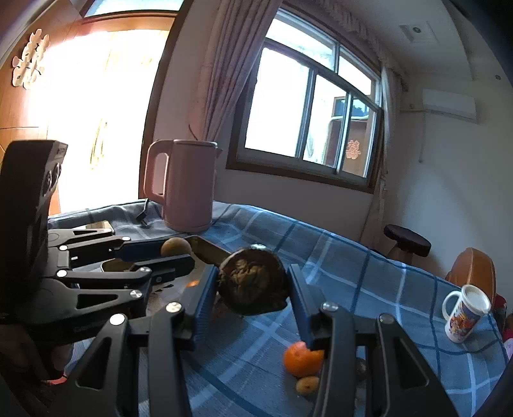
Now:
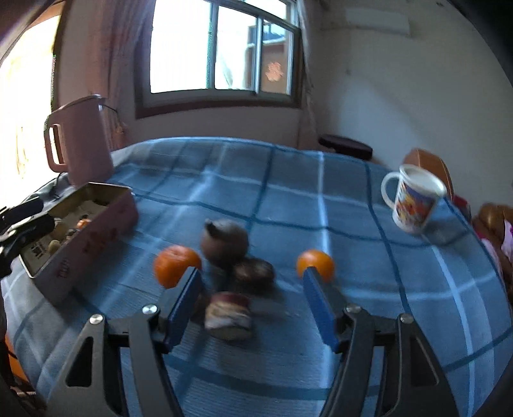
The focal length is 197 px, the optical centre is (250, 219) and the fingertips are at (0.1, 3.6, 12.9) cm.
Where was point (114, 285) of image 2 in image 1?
[235, 359]
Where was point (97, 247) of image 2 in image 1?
[214, 315]
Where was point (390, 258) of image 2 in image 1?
[437, 363]
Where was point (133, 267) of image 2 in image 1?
[254, 345]
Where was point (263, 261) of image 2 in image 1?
[363, 360]
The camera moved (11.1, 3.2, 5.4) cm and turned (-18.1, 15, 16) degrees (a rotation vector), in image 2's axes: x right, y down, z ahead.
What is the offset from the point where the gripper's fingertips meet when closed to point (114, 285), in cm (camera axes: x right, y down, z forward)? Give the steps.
Match in image 1: (235, 359)
Lens distortion: too large to triangulate
Depth by eye ≈ 16.5 cm
Right of the camera ≈ -14.5 cm
Down from the camera ≈ 7.0 cm
From the fingertips = (right, down, depth) − fingertips = (-14.5, 7.0, 16.5) − (0.1, 3.6, 12.9) = (-14.6, 3.4, 3.6) cm
If I closed now, would that point be between the fingertips? no
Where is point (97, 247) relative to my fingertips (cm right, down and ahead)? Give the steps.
Match in image 1: (214, 315)
Lens distortion: too large to triangulate
Depth by eye ≈ 19.3 cm
Right of the camera ≈ -19.5 cm
Down from the camera ≈ 3.6 cm
From the fingertips = (right, down, depth) − fingertips = (-19.5, 3.6, 19.3) − (0.1, 3.6, 12.9) = (-19.6, 0.0, 6.4) cm
If I closed now, would that point be between the fingertips? no
